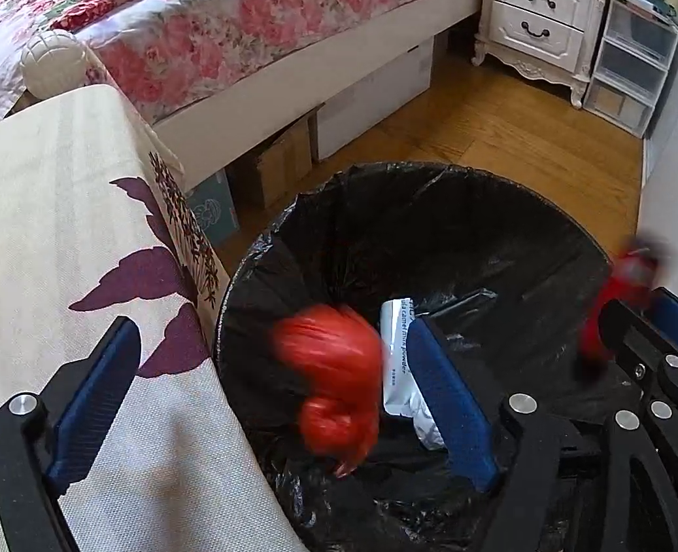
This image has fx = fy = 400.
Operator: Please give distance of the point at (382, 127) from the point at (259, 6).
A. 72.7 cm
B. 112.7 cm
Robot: A
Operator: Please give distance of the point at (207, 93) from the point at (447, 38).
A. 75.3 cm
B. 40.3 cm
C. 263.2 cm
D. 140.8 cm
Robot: D
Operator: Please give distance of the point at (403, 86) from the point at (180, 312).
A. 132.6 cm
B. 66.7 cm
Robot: A
